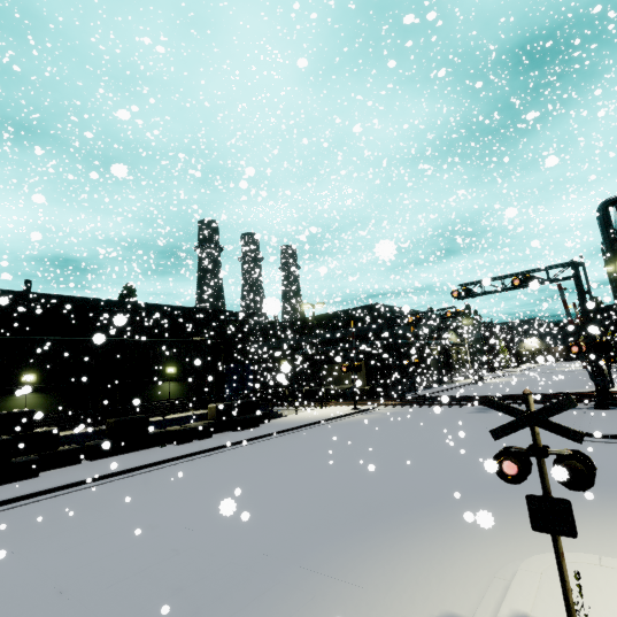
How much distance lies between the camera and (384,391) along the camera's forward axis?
4277cm

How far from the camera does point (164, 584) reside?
7172 mm

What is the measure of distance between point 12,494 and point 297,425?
15103mm

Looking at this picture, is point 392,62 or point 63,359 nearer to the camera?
point 392,62

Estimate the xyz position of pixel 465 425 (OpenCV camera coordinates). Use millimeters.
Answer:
(8970, 6683, 21233)

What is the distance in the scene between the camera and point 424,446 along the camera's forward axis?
16.9 m

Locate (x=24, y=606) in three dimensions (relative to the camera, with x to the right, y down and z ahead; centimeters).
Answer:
(-513, 538, 686)

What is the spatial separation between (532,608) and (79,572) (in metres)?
8.43

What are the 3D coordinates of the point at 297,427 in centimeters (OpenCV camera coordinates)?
(-77, 794, 2477)

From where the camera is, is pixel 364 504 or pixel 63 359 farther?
pixel 63 359

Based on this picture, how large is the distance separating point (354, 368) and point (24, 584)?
2600 cm

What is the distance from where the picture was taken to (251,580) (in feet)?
23.1

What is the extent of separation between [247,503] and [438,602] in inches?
263

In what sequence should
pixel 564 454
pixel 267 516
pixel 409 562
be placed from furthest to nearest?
pixel 267 516 → pixel 409 562 → pixel 564 454

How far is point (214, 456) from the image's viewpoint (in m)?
18.6

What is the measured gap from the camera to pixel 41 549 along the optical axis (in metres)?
9.24

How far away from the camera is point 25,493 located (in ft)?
44.2

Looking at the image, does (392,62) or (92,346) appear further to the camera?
(92,346)

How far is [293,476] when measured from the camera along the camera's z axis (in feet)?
45.4

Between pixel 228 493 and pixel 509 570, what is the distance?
868 centimetres

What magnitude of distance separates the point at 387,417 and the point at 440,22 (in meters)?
23.3

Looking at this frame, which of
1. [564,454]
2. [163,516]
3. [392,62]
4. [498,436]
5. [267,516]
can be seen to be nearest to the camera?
[564,454]

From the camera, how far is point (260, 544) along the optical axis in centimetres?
852
